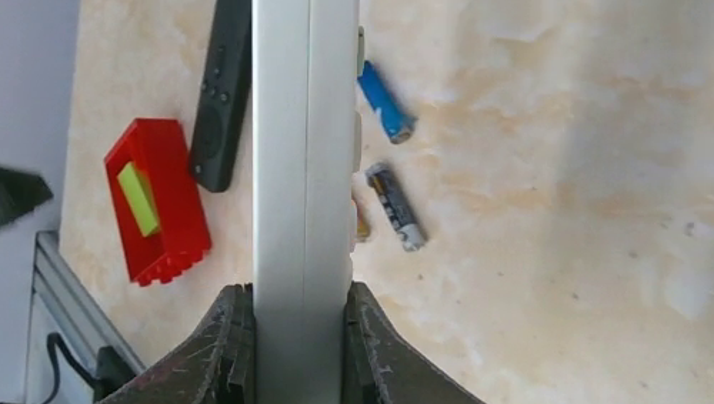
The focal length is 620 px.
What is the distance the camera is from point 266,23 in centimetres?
10.9

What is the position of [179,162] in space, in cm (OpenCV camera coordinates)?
(-12.0, -2.7, 40.8)

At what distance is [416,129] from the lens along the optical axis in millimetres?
274

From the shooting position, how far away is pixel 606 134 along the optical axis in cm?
21.5

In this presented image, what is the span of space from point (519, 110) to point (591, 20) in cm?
4.0

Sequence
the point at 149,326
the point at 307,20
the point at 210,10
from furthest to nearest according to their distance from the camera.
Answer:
1. the point at 149,326
2. the point at 210,10
3. the point at 307,20

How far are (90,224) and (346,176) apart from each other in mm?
503

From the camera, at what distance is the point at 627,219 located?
211 mm

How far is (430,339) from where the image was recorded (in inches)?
10.79

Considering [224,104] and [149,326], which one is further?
[149,326]

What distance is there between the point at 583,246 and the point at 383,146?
0.338ft

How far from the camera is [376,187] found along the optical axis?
28.2cm

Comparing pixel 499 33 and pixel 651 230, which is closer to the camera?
pixel 651 230

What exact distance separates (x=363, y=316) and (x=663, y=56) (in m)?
0.146

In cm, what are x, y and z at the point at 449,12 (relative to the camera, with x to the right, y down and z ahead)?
(3.8, -7.8, 25.9)

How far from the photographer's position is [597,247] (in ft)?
0.718

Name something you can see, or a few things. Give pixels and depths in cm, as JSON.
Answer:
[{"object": "slim black remote", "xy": [220, 79], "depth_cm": 36.4}, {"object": "dark grey battery", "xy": [396, 206], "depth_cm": 27.5}, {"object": "tiny blue battery", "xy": [387, 102], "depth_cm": 27.6}, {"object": "long white plastic remote control", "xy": [303, 76], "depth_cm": 11.1}, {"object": "marbled beige table", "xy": [640, 147], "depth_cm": 20.7}]

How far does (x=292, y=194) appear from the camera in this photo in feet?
0.381
